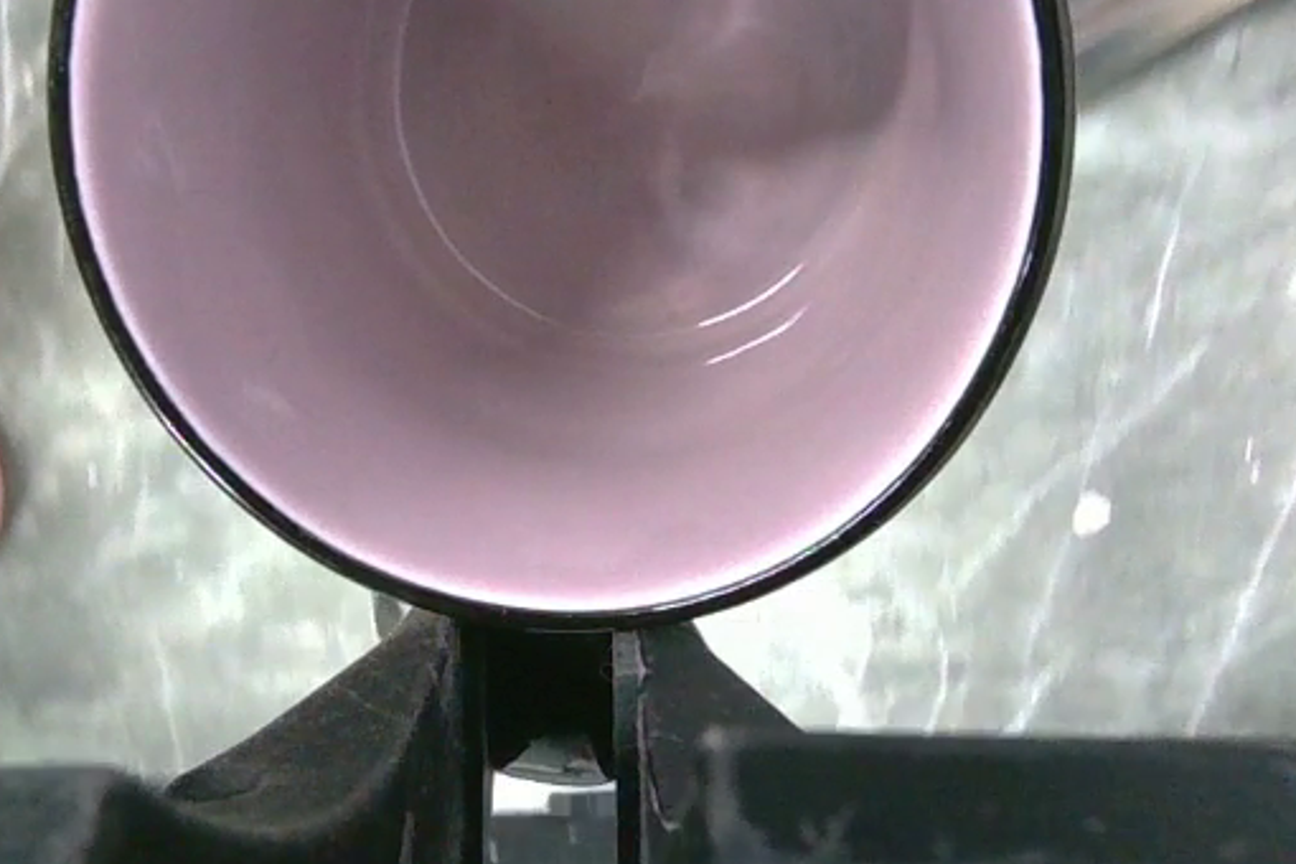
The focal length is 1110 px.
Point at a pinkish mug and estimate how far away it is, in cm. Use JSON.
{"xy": [557, 207], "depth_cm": 15.3}
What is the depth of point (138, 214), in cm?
10.3
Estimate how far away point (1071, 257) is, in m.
0.30
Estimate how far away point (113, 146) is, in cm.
10.0
